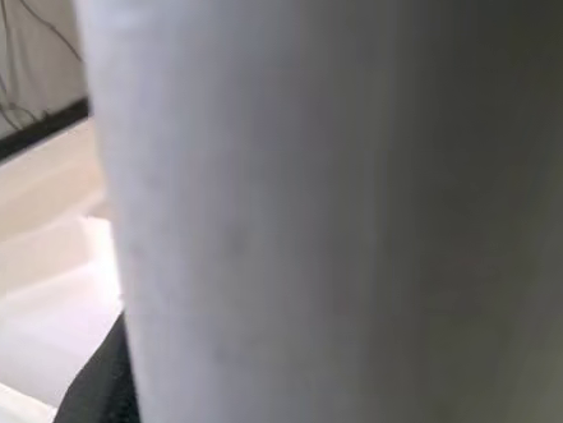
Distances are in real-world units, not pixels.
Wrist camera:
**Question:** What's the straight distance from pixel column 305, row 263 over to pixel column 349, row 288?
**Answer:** That's roughly 0.005 m.

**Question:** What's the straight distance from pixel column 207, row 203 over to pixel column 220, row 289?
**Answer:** That's roughly 0.009 m.

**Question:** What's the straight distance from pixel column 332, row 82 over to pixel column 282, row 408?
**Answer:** That's roughly 0.034 m.

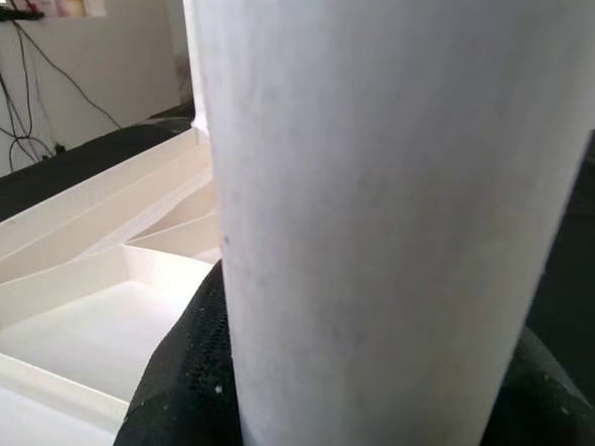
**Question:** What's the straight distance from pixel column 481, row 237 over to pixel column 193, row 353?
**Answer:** That's roughly 0.044 m.

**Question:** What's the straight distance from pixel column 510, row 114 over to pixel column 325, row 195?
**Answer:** That's roughly 0.021 m.

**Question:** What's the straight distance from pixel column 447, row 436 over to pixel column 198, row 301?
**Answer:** That's roughly 0.044 m.

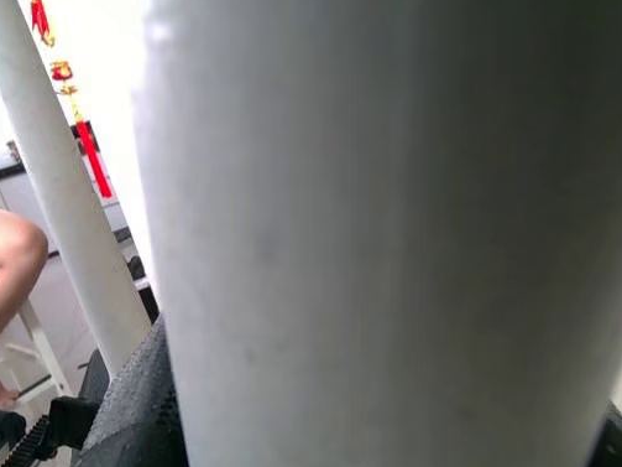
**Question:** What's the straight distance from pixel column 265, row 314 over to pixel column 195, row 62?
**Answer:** That's roughly 0.025 m.

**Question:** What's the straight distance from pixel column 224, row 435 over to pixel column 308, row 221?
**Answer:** That's roughly 0.031 m.

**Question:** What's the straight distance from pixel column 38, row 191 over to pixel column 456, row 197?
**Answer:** That's roughly 0.336 m.

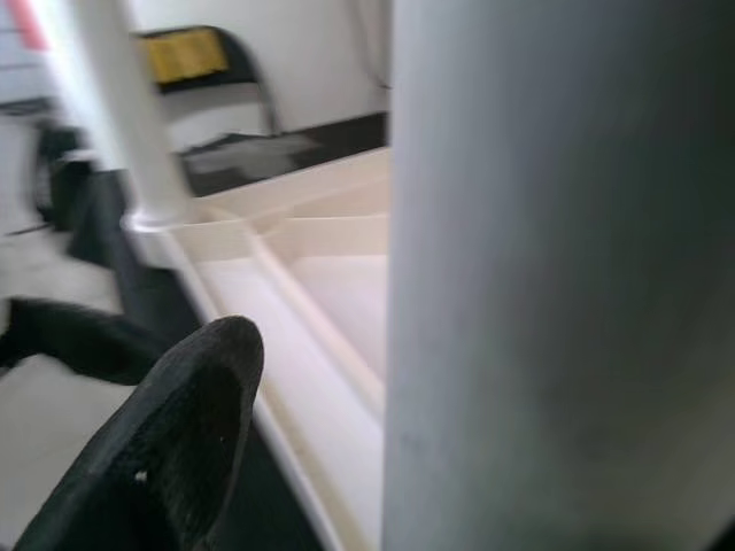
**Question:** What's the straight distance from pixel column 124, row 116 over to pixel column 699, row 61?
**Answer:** That's roughly 0.365 m.

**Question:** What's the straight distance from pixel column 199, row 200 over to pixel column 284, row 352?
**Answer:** That's roughly 0.179 m.

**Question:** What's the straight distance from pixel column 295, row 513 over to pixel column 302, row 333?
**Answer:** That's roughly 0.106 m.

